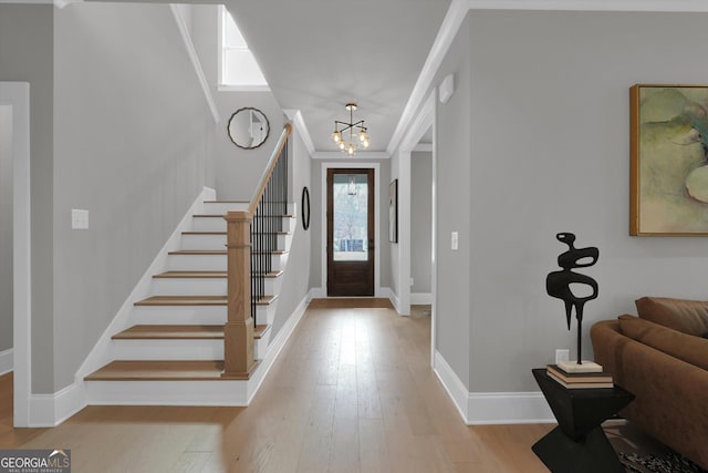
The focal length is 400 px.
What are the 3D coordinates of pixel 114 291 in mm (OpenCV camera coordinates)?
(-1804, 417, 3018)

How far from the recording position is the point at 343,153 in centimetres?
691

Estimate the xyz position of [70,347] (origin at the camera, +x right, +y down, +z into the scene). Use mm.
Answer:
(-1781, 694, 2514)

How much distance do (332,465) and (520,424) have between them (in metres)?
1.18

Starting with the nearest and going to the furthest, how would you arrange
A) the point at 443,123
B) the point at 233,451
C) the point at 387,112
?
the point at 233,451 < the point at 443,123 < the point at 387,112

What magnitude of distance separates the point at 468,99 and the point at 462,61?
0.99ft

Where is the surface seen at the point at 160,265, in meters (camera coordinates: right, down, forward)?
(-1.81, 0.27, 3.76)

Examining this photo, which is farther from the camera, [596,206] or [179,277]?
[179,277]

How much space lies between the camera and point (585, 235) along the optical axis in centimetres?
245

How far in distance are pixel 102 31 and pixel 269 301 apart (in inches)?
91.1

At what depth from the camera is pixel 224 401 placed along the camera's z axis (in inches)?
105

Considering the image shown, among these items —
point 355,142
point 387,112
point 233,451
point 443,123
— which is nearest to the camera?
point 233,451

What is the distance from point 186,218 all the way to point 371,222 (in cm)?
350

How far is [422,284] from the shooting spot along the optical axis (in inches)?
261

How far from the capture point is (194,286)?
3549 mm

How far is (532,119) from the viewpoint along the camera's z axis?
243cm

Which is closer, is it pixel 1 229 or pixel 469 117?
pixel 469 117

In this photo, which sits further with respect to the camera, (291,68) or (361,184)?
(361,184)

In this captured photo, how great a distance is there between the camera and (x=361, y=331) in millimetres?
4684

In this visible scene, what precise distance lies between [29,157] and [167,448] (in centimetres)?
184

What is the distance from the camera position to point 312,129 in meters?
5.50

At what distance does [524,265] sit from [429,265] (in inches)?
167

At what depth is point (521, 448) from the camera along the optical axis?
2121 millimetres
